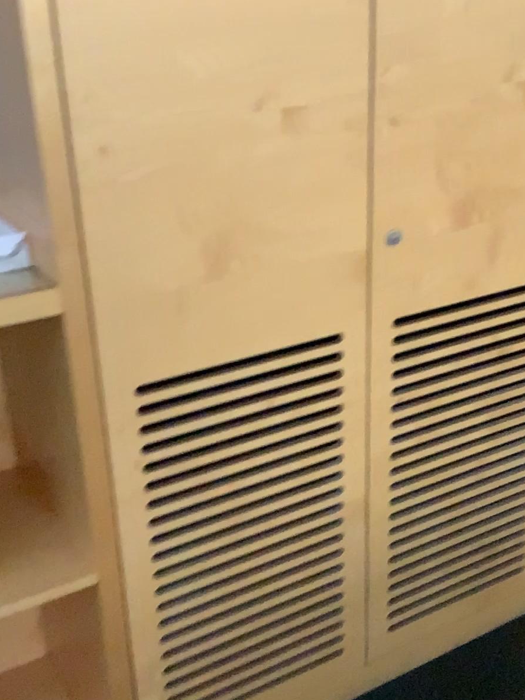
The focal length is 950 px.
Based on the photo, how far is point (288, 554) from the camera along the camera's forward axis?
187 centimetres

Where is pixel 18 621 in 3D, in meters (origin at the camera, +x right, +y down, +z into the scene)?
(-0.55, 0.61, 2.14)

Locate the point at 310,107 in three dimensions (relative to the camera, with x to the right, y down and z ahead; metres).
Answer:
(0.08, -0.40, 1.55)

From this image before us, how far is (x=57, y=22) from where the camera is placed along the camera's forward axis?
1.33 meters

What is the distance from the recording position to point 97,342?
4.95 ft

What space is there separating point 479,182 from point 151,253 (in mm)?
678

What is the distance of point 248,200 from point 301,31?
0.27 m

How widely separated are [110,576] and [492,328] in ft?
2.97

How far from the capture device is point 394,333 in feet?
5.97

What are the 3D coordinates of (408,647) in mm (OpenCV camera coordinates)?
(334, 684, 2144)

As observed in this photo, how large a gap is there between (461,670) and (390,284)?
960 millimetres

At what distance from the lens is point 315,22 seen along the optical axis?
1505mm

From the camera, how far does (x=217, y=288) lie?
1583mm

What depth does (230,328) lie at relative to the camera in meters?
1.63

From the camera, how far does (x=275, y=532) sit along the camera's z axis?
1831mm

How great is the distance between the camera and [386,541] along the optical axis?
6.55ft
